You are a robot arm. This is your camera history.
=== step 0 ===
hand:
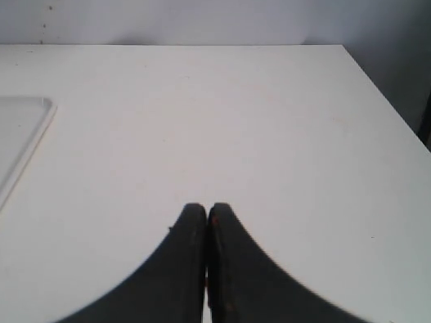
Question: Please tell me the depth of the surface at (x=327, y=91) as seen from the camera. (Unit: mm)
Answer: 556 mm

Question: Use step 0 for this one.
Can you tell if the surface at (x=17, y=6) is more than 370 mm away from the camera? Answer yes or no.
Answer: Yes

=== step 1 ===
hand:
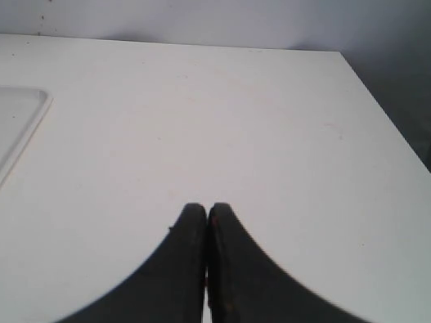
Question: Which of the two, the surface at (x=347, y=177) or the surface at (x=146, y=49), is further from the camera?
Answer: The surface at (x=146, y=49)

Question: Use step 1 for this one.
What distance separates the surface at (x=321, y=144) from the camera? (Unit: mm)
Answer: 470 mm

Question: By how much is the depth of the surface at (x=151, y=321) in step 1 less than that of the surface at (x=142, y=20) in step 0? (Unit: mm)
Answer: 592 mm

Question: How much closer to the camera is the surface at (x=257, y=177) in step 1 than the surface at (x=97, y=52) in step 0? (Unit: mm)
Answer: 230 mm

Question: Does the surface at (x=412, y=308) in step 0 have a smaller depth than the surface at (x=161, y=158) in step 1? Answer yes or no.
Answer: Yes

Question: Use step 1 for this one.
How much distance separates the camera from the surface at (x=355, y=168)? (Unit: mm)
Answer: 438 mm

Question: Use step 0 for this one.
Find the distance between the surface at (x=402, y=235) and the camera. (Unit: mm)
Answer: 354 mm

